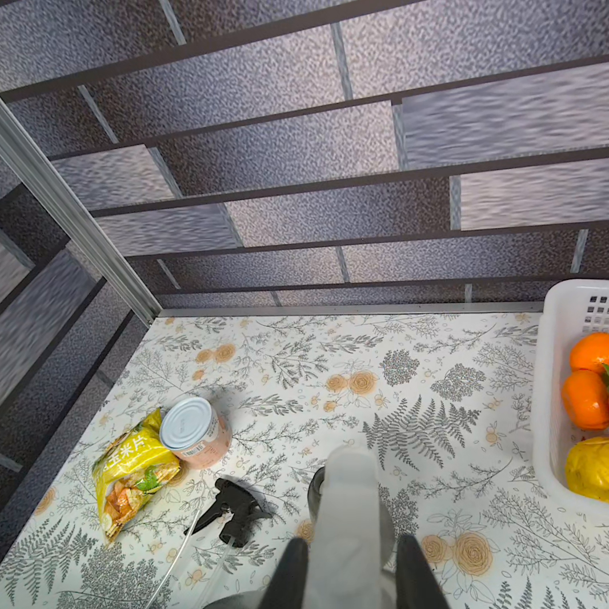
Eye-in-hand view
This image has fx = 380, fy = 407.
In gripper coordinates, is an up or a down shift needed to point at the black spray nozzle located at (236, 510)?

down

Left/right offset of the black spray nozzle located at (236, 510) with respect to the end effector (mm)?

left: 139 millimetres

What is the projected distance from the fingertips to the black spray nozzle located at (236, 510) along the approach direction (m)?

0.270 metres

